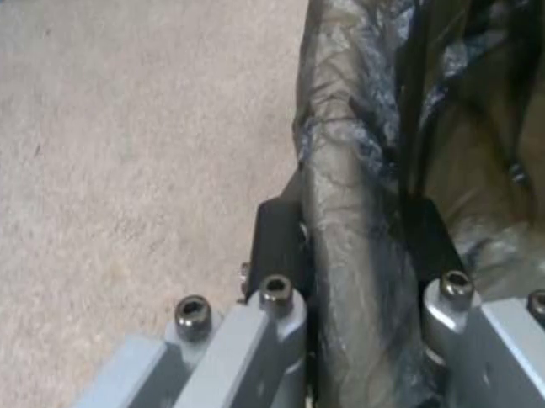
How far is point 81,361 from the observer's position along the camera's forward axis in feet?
1.098

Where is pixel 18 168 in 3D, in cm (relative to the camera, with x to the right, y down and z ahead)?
(-24.8, -2.6, 41.2)

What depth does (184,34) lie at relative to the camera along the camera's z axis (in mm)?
452

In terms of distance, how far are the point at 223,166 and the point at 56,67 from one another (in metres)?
0.223

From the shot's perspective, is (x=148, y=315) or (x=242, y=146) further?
(x=242, y=146)

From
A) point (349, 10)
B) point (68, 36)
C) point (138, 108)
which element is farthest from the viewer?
point (68, 36)

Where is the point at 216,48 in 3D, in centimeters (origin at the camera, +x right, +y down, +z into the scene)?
(-5.7, -12.3, 43.7)

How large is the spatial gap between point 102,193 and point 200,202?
0.096 meters

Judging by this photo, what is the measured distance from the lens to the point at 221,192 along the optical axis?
0.372 m

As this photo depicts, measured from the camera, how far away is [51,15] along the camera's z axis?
1.610 feet

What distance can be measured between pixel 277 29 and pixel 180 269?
216 millimetres

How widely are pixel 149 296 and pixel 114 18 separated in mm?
263

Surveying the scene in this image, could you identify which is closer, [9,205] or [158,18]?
[9,205]

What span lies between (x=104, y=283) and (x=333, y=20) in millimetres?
293

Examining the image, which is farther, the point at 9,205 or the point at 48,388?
the point at 9,205

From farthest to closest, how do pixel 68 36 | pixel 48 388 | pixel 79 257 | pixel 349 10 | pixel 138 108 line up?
1. pixel 68 36
2. pixel 138 108
3. pixel 79 257
4. pixel 48 388
5. pixel 349 10

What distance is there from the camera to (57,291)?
359mm

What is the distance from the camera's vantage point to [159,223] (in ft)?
1.212

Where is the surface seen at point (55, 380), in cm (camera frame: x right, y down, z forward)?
(-17.0, 10.4, 33.2)

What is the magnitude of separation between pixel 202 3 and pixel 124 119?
13.4 centimetres

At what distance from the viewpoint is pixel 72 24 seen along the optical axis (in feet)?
1.576

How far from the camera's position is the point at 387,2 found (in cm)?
13.3

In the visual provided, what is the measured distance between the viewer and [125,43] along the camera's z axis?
458 millimetres
